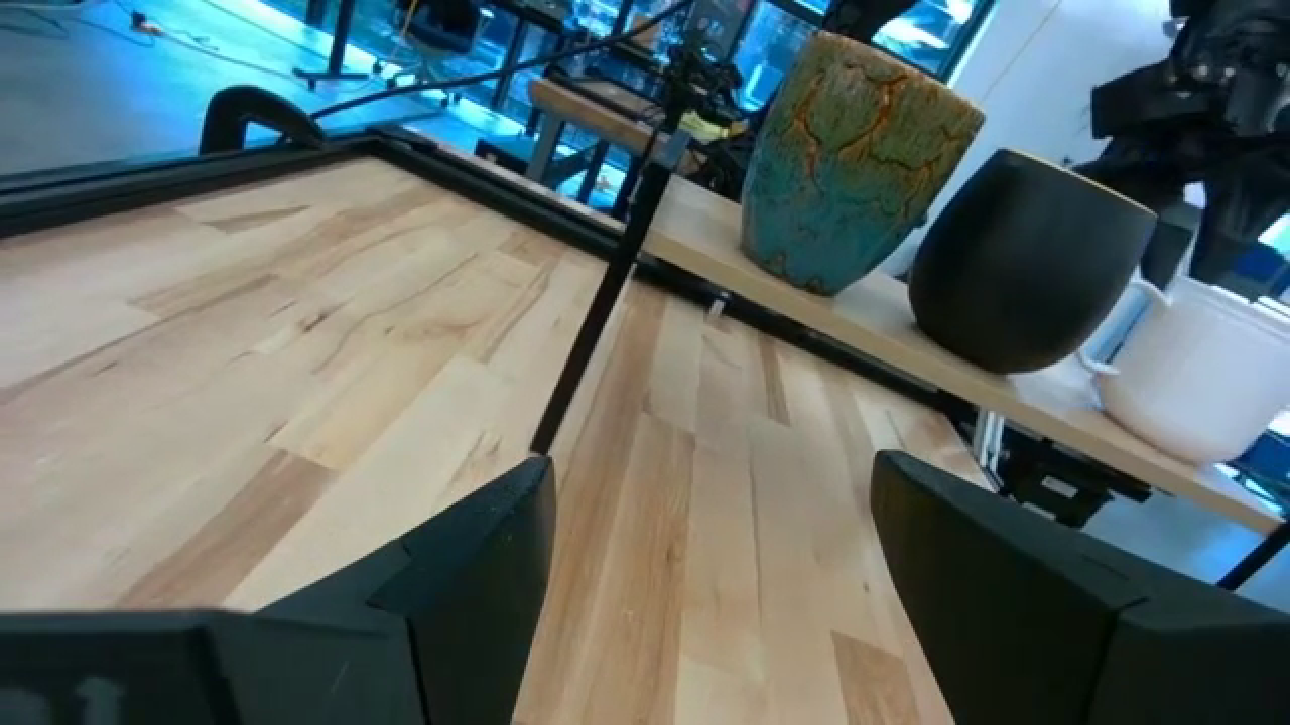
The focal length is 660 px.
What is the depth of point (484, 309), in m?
0.52
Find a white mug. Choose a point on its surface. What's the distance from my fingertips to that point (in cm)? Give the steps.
Where the fingertips would meet: pixel (712, 482), depth ≈ 11.0 cm
White mug: pixel (1194, 385), depth ≈ 36.4 cm
Ahead = object depth - fingertip depth = 36.4 - 11.0 = 25.4 cm
Right of the fingertips ≈ 29.6 cm
Down from the fingertips ≈ -1.0 cm
Distance = √(ahead² + right² + down²) = √(25.4² + 29.6² + (-1.0)²) = 39.0 cm
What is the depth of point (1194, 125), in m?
0.41
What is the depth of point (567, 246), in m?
0.74
